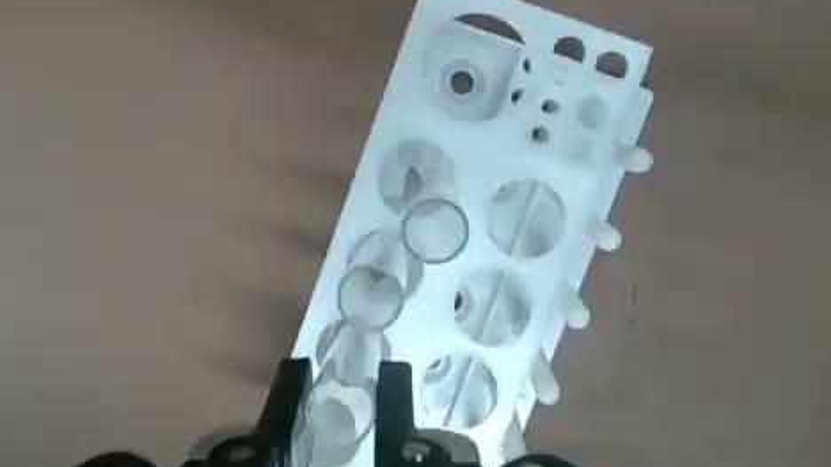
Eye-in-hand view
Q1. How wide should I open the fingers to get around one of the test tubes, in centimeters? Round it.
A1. 2 centimeters

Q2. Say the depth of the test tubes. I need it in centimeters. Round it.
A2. 18 centimeters

